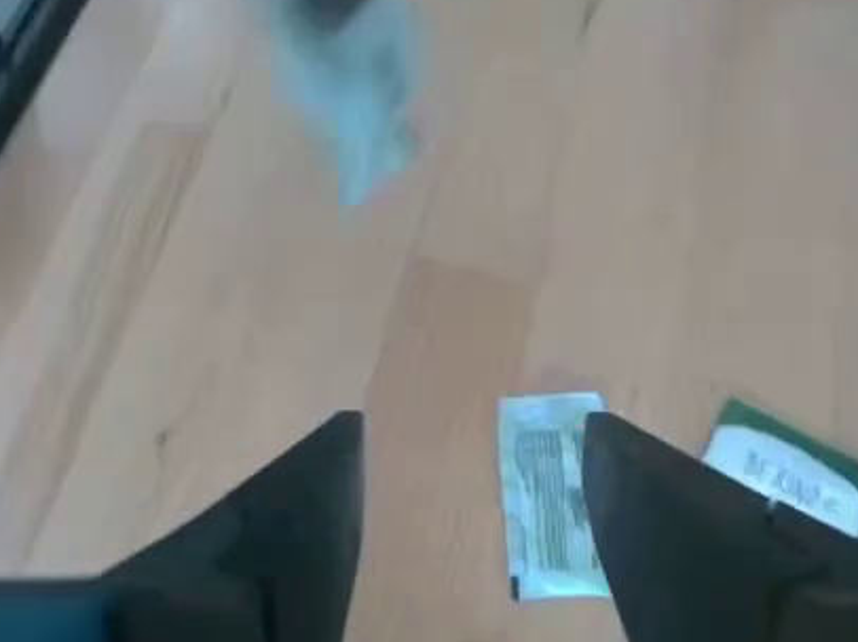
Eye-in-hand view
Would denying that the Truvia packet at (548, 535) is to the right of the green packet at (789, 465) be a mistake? No
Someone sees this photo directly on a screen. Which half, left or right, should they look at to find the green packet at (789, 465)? Right
